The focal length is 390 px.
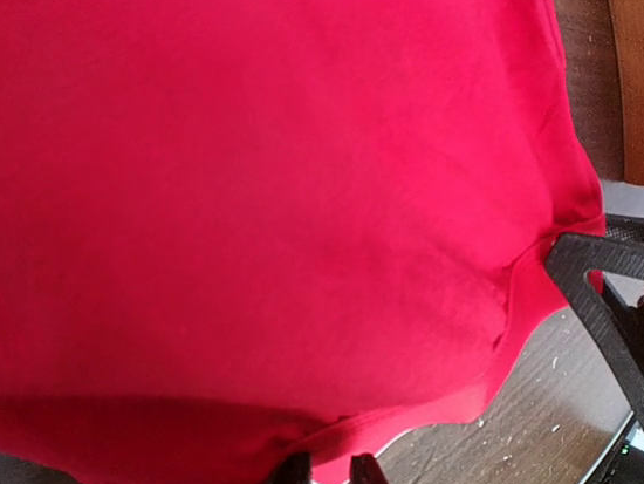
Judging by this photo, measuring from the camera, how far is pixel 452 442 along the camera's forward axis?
13.4 cm

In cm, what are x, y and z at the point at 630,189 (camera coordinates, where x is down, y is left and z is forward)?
(-3.6, -19.3, 19.4)

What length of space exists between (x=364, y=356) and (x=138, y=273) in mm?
57

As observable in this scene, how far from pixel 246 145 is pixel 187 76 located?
0.058 feet

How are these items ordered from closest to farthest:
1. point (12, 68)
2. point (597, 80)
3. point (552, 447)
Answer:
point (12, 68) < point (597, 80) < point (552, 447)

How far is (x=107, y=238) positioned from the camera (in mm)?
63

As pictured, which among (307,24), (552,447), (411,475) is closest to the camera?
(307,24)

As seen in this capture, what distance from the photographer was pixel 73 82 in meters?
0.056

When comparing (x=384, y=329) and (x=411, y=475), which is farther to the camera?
(x=411, y=475)

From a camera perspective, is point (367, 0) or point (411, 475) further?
point (411, 475)

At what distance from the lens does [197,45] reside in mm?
66

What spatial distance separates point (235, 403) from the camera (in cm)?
8.0

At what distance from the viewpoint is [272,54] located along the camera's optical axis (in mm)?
73

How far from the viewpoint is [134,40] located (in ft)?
0.197

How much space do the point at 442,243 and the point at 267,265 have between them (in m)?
0.050

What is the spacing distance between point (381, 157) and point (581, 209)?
0.294 feet

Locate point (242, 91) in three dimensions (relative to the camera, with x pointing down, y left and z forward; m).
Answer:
(-0.029, 0.015, 0.072)

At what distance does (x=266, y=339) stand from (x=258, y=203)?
29 millimetres

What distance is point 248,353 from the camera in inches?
3.16

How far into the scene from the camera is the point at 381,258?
0.095m

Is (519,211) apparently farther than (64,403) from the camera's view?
Yes

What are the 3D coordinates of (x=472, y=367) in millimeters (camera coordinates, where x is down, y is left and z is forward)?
(40, -49, 116)

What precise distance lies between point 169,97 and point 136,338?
1.79 inches
